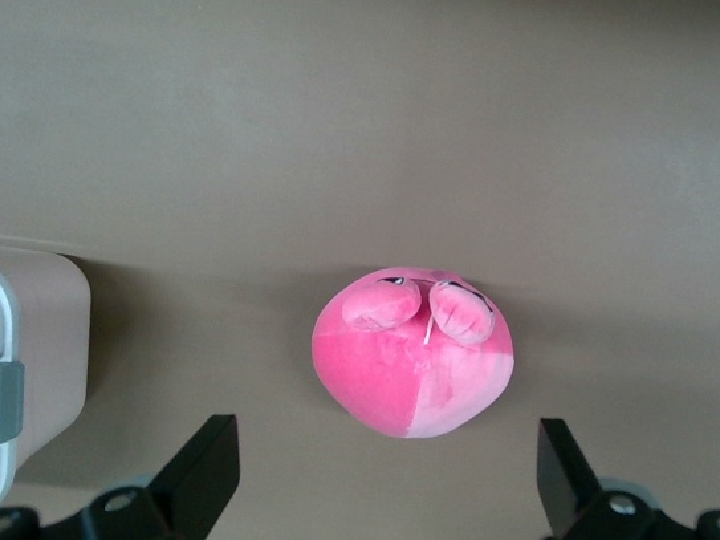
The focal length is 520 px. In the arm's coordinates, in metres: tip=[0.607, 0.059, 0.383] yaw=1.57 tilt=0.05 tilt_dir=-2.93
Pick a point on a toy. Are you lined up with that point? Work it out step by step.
Toy: at (411, 345)
Where the gripper would land: (413, 306)
Error right in the picture ≈ -0.003 m
Error up in the picture ≈ -0.037 m
Picture right, in the arm's axes = (cos(yaw), sin(yaw)) = (cos(1.57), sin(1.57)) = (0.001, 1.000)
Picture up, in the arm's axes = (-sin(yaw), cos(yaw)) = (-1.000, 0.001)
Move = error right × picture right + error up × picture up = -0.003 × (0.001, 1.000) + (-0.037) × (-1.000, 0.001) = (0.037, -0.003) m
New position = tip + move = (0.607, 0.059) + (0.037, -0.003) = (0.644, 0.056) m
Distance to move = √(0.037² + (-0.003)²) = 0.037 m
Lined up (within 0.02 m)? 0.037 ≥ 0.02, so no
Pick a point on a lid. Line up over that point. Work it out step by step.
Lid: at (9, 368)
Where the gripper would land: (413, 306)
Error right in the picture ≈ -0.322 m
Error up in the picture ≈ -0.051 m
Picture right, in the arm's axes = (cos(yaw), sin(yaw)) = (cos(1.57), sin(1.57)) = (0.001, 1.000)
Picture up, in the arm's axes = (-sin(yaw), cos(yaw)) = (-1.000, 0.001)
Move = error right × picture right + error up × picture up = -0.322 × (0.001, 1.000) + (-0.051) × (-1.000, 0.001) = (0.051, -0.322) m
New position = tip + move = (0.607, 0.059) + (0.051, -0.322) = (0.658, -0.263) m
Distance to move = √(0.051² + (-0.322)²) = 0.326 m
Already lined up (within 0.02 m)? 0.326 ≥ 0.02, so no
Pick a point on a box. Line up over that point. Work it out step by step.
Box: at (45, 295)
Where the gripper would land: (413, 306)
Error right in the picture ≈ -0.331 m
Error up in the picture ≈ -0.002 m
Picture right, in the arm's axes = (cos(yaw), sin(yaw)) = (cos(1.57), sin(1.57)) = (0.001, 1.000)
Picture up, in the arm's axes = (-sin(yaw), cos(yaw)) = (-1.000, 0.001)
Move = error right × picture right + error up × picture up = -0.331 × (0.001, 1.000) + (-0.002) × (-1.000, 0.001) = (0.002, -0.331) m
New position = tip + move = (0.607, 0.059) + (0.002, -0.331) = (0.609, -0.272) m
Distance to move = √(0.002² + (-0.331)²) = 0.331 m
Already lined up (within 0.02 m)? 0.331 ≥ 0.02, so no
